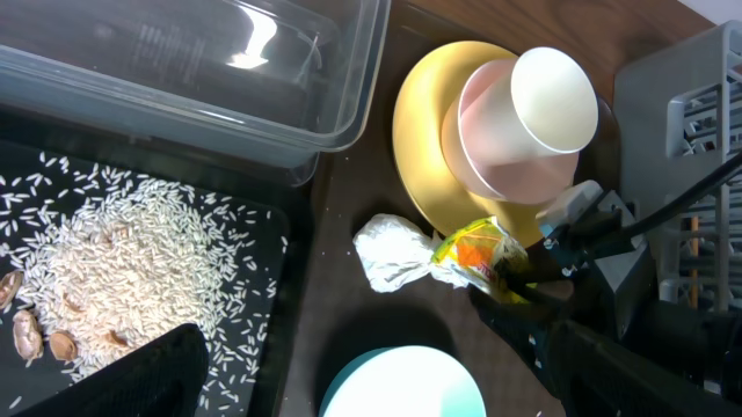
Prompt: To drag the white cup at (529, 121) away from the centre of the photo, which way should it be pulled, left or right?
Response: right

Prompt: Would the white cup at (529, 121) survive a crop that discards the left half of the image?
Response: yes

